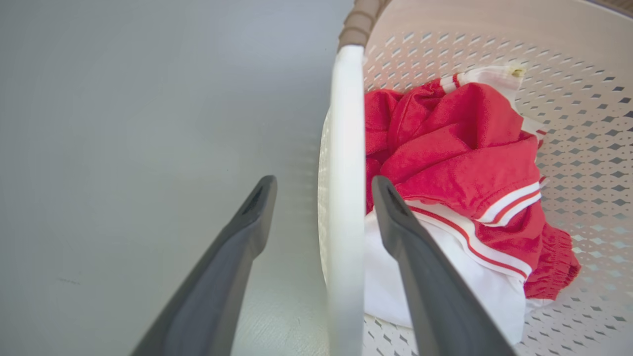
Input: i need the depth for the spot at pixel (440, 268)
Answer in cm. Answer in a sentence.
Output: Its depth is about 6.2 cm.
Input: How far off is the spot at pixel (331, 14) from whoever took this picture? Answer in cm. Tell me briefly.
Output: About 22.6 cm.
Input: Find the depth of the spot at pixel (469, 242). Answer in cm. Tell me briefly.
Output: Depth: 16.5 cm.
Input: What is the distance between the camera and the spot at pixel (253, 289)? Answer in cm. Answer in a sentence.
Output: It's 19.6 cm away.
